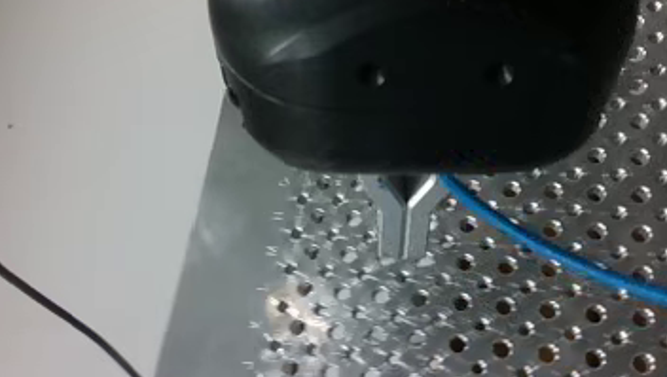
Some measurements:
Estimate how far point 135,17 lies from point 99,36 in the physical scene. In m, please. Leave out the unit.
Answer:
0.028
Let me know the depth of point 247,213. In m, please. Leave out the unit.
Answer:
0.325
Which one's nearer, point 144,171 or point 359,321?
Answer:
point 359,321
Distance of point 548,304 from the lens? In m, please. Leave out the unit.
Answer:
0.266
